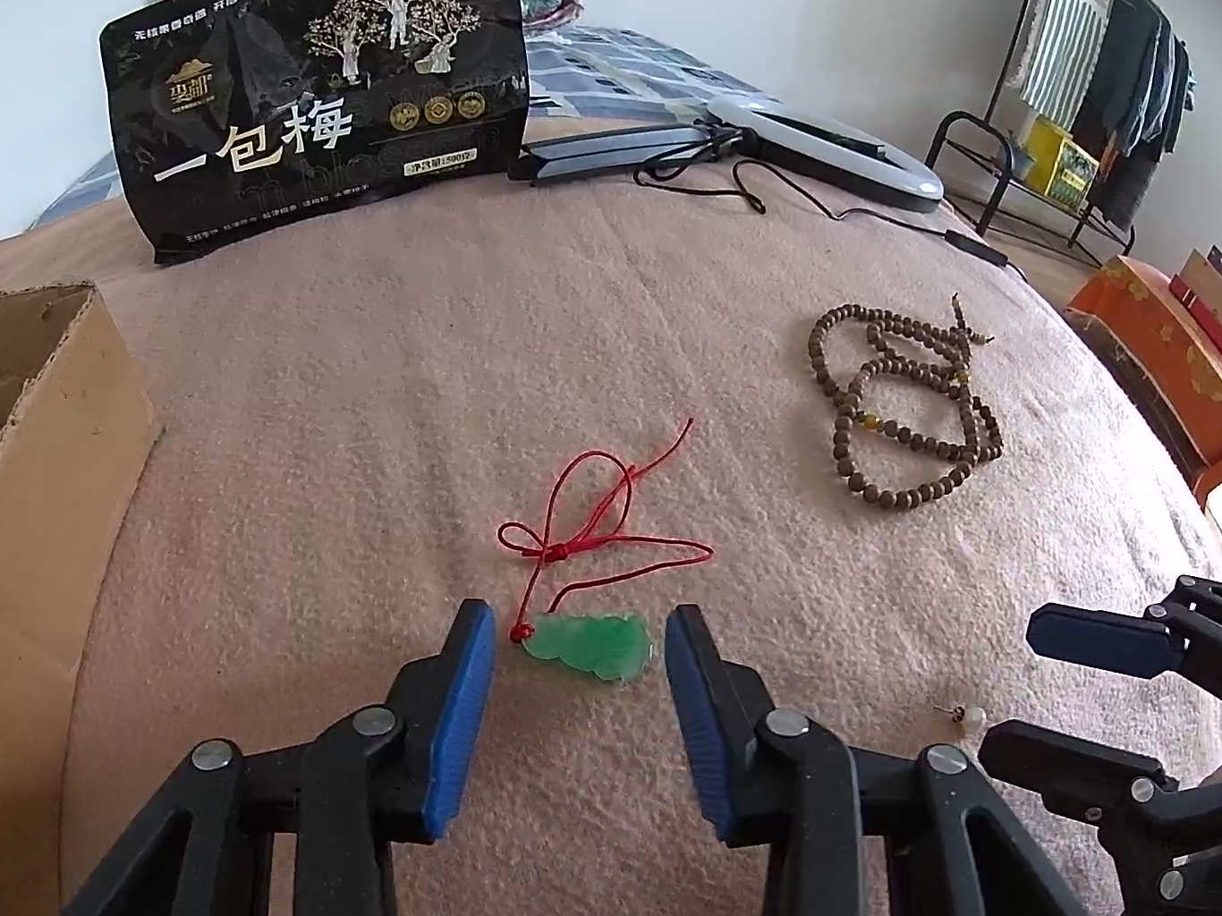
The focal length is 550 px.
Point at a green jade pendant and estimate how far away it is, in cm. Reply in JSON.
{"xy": [605, 646], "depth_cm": 13.1}
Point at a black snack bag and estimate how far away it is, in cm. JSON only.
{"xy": [271, 97], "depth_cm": 20.1}
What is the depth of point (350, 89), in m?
0.222
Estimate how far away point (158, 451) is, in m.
0.153
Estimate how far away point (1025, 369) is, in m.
0.246
